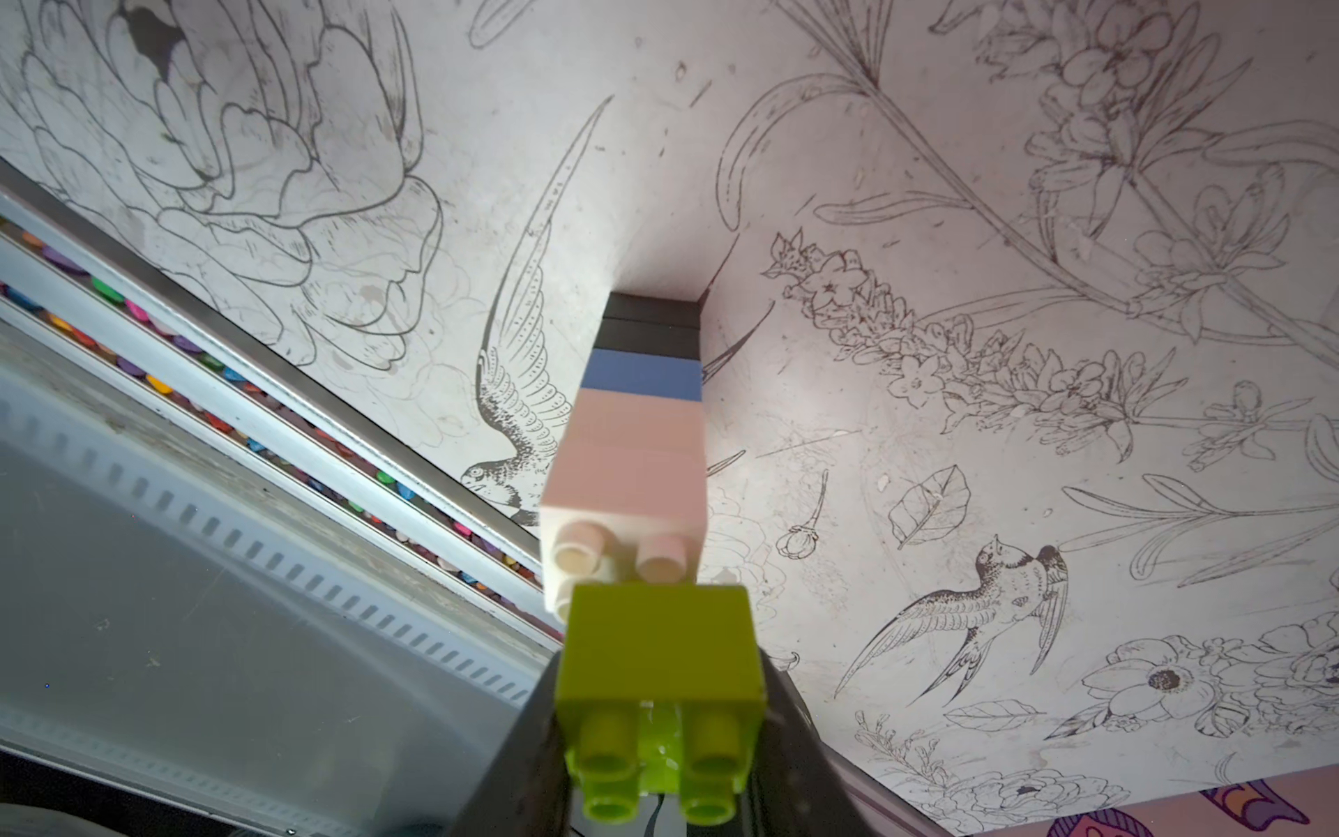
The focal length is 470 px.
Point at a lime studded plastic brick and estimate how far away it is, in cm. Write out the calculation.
Pixel: (662, 695)
Endpoints: (555, 701), (765, 706)
Apparent span = √((765 − 555)² + (706 − 701)²) = 210 px
Actual span ≈ 2.8 cm
Depth = focal length × actual span / apparent span = 470 × 2.8 / 210 = 6.3 cm
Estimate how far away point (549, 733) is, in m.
0.072
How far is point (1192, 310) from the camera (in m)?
0.156
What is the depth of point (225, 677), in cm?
32.3
